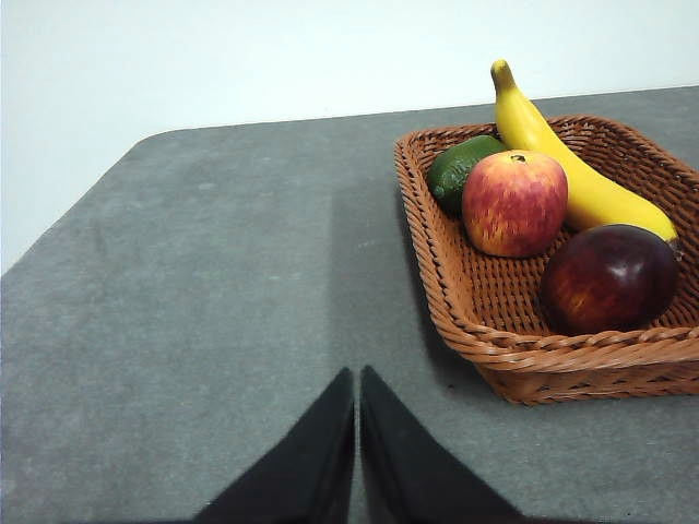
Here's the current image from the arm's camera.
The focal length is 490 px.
* **depth to the spot at pixel (24, 187) (inches):** 29.0
* **sensor-to-spot at pixel (618, 290) distance (inches):** 9.7
* **dist the spot at pixel (529, 308) to the spot at pixel (518, 126) (inches):** 6.4
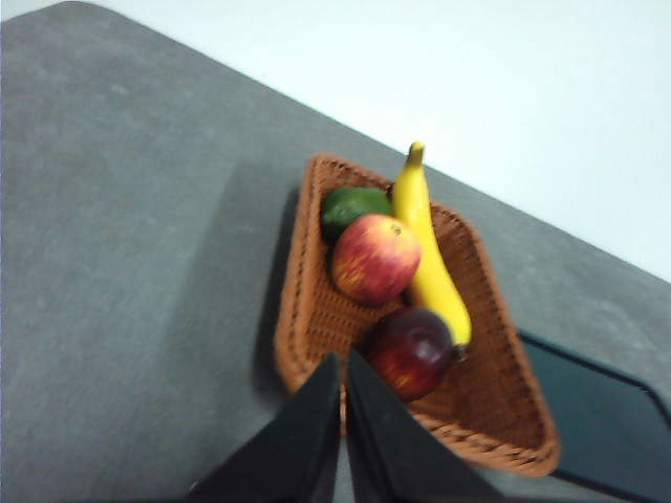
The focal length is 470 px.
* **depth to the spot at pixel (15, 228) (inches):** 12.1
* **sensor-to-spot at pixel (251, 168) distance (inches):** 19.9
* **dist the spot at pixel (15, 228) to the spot at pixel (151, 84) (inches):** 11.5
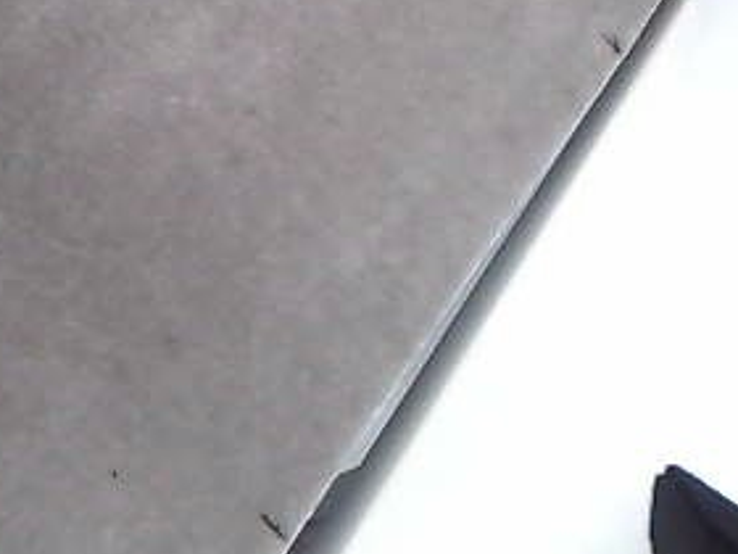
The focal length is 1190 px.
* **depth to the spot at pixel (259, 394) (inches):** 12.7
* **sensor-to-spot at pixel (214, 201) distance (inches):** 12.9
* **dist the spot at pixel (90, 254) to the spot at pixel (420, 484) (inches):** 4.5
